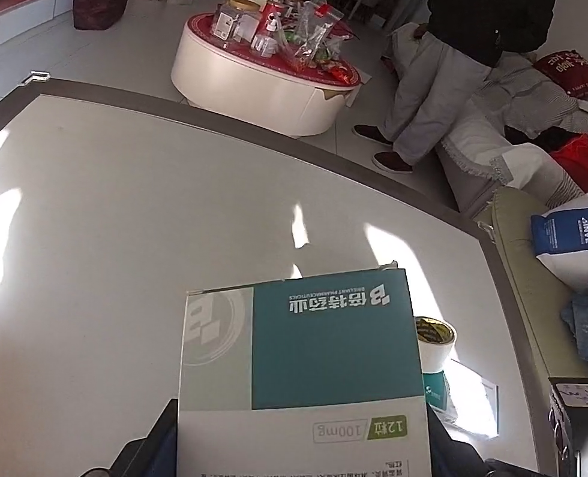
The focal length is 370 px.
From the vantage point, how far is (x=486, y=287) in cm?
44.9

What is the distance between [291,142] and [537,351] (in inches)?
27.24

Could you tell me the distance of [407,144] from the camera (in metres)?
1.701

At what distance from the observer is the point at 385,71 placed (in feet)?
10.317

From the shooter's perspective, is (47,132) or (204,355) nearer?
(204,355)

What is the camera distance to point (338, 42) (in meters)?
1.432

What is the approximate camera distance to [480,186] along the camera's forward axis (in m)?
1.338

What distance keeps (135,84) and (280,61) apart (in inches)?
27.65

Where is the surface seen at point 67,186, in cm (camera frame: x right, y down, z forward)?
(-20.3, -5.6, 28.7)

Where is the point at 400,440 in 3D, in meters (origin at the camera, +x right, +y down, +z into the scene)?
(0.027, 0.049, 0.078)

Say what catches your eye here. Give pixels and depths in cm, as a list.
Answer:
- white table (95, 254): 25.5 cm
- sofa (517, 106): 200.9 cm
- round low table (263, 69): 115.5 cm
- person (473, 33): 122.5 cm

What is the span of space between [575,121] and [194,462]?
7.782 feet

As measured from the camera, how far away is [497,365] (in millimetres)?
357

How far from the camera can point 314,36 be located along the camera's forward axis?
47.92 inches

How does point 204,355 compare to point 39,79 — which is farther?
point 39,79

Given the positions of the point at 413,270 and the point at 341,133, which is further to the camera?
the point at 341,133

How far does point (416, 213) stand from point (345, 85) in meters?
0.997

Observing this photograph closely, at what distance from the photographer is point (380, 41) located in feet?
14.009
